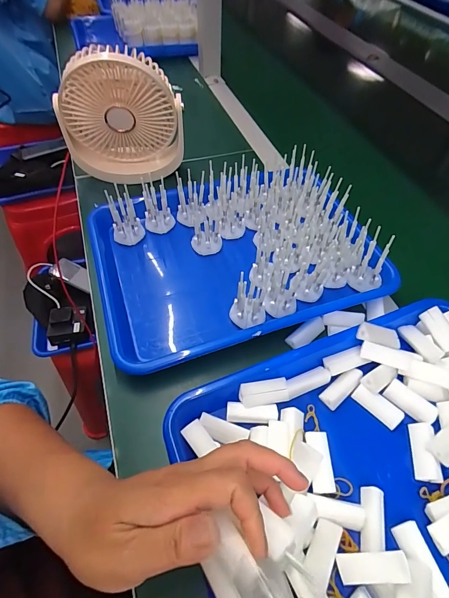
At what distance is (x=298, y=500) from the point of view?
263 millimetres

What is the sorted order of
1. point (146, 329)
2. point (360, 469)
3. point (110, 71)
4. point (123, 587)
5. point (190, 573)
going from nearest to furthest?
point (123, 587), point (190, 573), point (360, 469), point (146, 329), point (110, 71)

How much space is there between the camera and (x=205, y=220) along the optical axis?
0.461 m

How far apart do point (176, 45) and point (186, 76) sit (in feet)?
0.294

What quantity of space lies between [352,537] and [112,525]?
19.1 cm

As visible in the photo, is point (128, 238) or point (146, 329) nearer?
point (146, 329)

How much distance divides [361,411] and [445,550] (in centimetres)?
11.0

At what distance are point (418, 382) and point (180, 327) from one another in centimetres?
24.6

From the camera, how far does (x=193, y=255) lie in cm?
42.9

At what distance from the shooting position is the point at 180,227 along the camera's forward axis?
0.457m

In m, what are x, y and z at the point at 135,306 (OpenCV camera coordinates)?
(-0.101, 0.007, 0.387)

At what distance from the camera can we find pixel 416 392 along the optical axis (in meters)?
0.327

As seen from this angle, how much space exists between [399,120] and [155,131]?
102.2 cm

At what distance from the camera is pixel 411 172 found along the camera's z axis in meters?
1.252

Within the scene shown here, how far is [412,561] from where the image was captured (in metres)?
0.248

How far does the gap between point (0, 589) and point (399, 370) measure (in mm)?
358

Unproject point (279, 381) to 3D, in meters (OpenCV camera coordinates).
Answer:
(0.053, 0.078, 0.323)

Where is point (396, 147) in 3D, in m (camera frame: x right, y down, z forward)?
(0.633, -0.559, 1.191)

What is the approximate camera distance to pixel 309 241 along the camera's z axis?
16.55 inches

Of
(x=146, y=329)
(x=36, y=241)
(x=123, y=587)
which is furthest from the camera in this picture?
(x=36, y=241)

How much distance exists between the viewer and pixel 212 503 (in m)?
0.191

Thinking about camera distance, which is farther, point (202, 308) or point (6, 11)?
point (6, 11)

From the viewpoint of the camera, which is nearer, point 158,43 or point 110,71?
point 110,71
